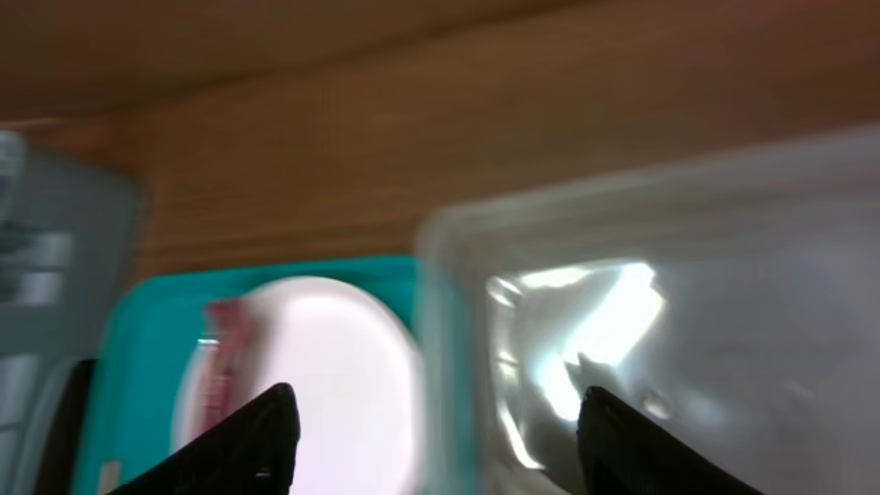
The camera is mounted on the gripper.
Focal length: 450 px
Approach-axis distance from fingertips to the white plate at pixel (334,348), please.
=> 7.3 inches
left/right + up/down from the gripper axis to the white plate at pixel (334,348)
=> 2.9 inches left, then 5.0 inches down
